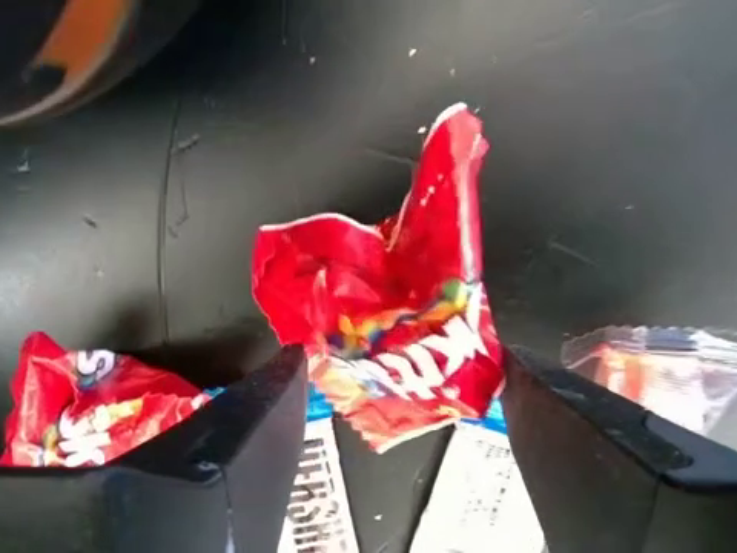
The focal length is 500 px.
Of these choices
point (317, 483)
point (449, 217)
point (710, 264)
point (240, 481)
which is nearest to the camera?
point (240, 481)

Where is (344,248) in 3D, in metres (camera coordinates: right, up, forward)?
(-0.005, 0.006, 0.106)

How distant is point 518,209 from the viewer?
0.12 meters

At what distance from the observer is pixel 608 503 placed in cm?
6.6

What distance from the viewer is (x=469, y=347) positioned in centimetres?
9.3

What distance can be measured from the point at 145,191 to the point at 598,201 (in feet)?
0.37

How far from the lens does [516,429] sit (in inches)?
3.65

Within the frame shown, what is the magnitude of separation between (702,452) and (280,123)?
0.343 ft

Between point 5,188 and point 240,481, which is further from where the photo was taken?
point 5,188

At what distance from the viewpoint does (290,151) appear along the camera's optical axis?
0.404 ft

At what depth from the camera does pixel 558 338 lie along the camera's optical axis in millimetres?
130

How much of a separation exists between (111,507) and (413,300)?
69 millimetres

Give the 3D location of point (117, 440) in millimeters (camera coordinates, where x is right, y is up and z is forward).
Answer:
(-65, -42, 124)

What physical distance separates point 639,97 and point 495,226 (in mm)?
41

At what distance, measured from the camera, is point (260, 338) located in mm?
138

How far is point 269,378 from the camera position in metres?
0.08

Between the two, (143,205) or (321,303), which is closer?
(321,303)

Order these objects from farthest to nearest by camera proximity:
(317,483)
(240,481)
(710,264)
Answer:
(317,483) → (710,264) → (240,481)

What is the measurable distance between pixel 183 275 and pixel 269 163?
40mm

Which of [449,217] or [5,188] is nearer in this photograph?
[449,217]

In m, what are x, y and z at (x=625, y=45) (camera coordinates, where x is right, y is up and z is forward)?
(0.056, 0.050, 0.110)

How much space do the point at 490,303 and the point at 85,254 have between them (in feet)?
0.37

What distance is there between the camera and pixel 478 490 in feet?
0.43
